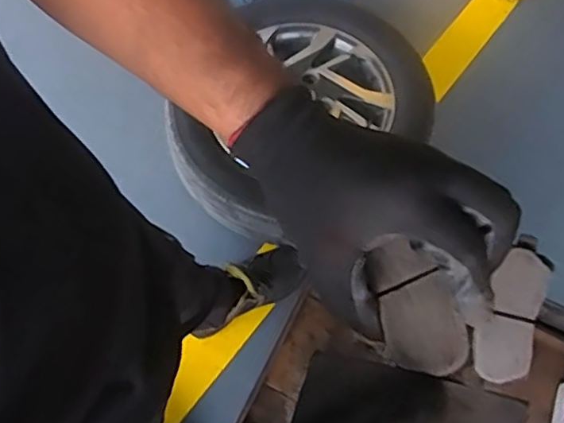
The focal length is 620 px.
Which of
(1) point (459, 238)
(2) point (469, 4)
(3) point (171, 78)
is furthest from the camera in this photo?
(2) point (469, 4)

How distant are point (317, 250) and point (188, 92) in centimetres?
11.4

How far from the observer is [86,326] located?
0.37 metres

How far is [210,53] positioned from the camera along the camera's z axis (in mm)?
341

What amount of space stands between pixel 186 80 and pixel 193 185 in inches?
39.00

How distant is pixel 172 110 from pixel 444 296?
3.522 feet

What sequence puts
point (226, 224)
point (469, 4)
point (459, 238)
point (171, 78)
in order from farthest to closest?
point (469, 4)
point (226, 224)
point (171, 78)
point (459, 238)

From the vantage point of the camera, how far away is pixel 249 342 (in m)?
1.31

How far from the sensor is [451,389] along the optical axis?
13.27 inches

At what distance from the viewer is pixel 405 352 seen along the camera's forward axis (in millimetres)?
344

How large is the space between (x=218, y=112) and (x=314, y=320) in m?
0.24

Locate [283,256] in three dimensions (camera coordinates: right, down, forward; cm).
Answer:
(0.3, 9.6, 134.3)

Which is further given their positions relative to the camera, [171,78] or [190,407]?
[190,407]

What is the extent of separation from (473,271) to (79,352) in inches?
9.26

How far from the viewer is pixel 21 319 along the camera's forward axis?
1.015 ft

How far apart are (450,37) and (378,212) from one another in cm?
169.0

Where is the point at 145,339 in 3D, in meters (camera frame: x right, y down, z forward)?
(-0.115, 0.107, 0.524)

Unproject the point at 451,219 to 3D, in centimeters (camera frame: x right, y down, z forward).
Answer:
(8.5, 0.4, 31.9)

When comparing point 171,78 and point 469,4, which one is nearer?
point 171,78

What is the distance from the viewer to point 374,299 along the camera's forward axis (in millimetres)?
355

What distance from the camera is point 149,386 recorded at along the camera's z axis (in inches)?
20.38

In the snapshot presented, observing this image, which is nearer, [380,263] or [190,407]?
[380,263]

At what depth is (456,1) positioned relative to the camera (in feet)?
6.08
